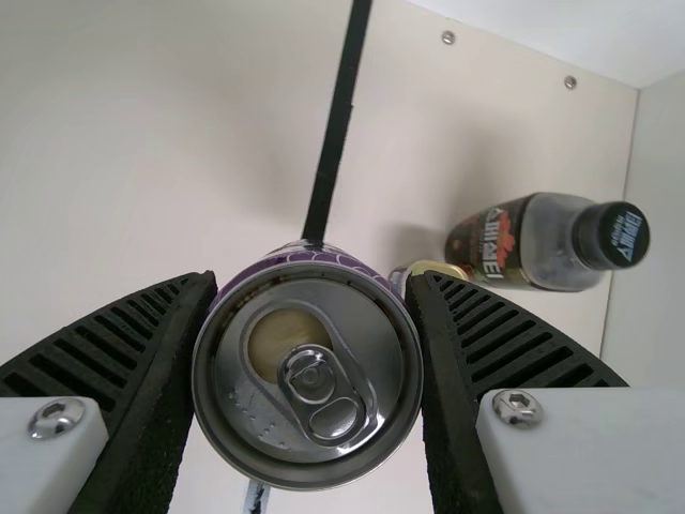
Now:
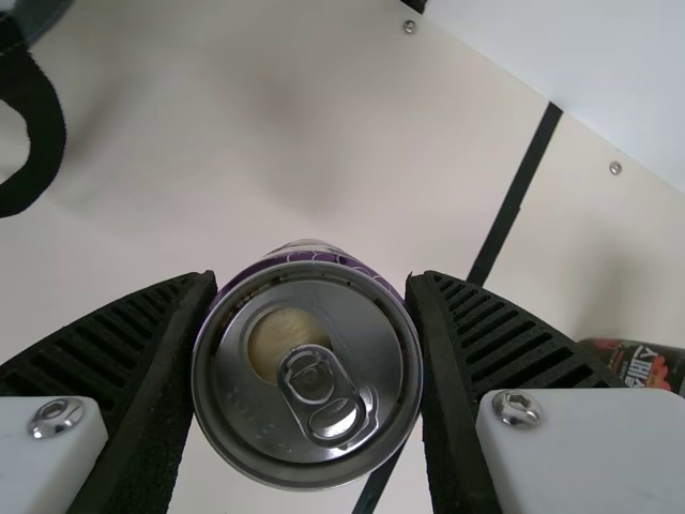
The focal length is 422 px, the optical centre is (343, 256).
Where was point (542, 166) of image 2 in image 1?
[364, 55]
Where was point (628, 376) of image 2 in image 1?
[485, 242]
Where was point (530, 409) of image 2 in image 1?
on the gripper
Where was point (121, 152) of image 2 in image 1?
out of view
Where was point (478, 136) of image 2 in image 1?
[284, 41]
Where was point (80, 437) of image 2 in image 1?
on the gripper
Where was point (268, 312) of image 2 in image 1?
moved
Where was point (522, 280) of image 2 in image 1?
[374, 180]
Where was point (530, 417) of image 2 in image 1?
on the gripper
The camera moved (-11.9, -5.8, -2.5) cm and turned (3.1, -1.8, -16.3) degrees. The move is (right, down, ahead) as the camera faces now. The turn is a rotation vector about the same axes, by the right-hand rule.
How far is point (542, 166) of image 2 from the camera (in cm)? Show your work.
In image 1: (364, 55)
Lens distortion: small
With the camera's turn undone = (364, 55) rotated by (-3.1, 1.8, 16.3) degrees = (428, 97)
Parallax in x = 428 - 542 = -114 px
Pixels from centre = 428 - 343 = 85 px
Depth = (focal length * move right - pixels from centre * move ahead) / parallax = (422 * (-11.9) - 85 * (-2.5)) / (-114) = (-5021.8 - (-212.5)) / (-114) = -4809.3 / (-114) = 42.2 cm
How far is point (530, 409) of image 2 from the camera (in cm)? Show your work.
In image 1: it moves with the camera, so can't triangulate
Estimated depth ~ 6.4 cm
